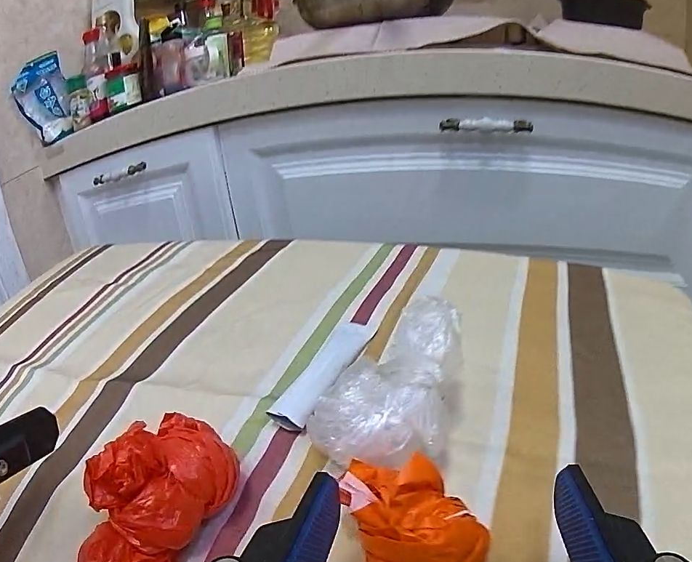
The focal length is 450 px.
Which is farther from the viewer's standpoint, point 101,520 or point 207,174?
point 207,174

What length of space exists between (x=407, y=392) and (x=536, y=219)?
0.491 metres

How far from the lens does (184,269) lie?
428 millimetres

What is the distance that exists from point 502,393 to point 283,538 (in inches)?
6.22

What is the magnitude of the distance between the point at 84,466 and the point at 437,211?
0.527 meters

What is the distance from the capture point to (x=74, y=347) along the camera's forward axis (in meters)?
0.335

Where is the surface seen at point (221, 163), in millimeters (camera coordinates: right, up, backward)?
(-197, 185, -659)

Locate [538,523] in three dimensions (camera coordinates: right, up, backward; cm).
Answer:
(7.1, -9.1, -14.0)

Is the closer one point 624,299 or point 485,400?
point 485,400

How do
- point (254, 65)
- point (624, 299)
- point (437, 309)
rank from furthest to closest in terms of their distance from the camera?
1. point (254, 65)
2. point (624, 299)
3. point (437, 309)

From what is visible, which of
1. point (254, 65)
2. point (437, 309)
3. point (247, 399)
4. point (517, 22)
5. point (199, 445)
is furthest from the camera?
point (254, 65)

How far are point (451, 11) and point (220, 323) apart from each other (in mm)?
982

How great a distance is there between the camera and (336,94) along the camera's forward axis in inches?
22.01

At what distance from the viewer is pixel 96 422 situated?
9.46 inches

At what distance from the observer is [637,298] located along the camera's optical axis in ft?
0.895

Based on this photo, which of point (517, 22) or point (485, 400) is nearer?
point (485, 400)

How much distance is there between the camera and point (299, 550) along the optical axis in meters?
0.078

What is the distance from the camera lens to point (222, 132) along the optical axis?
635mm

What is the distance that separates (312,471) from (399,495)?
6.7 centimetres

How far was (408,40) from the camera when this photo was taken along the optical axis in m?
0.573

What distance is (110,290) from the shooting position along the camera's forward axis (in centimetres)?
42.5

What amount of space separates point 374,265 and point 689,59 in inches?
41.32

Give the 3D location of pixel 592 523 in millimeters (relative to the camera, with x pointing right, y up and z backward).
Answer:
(51, -50, -73)
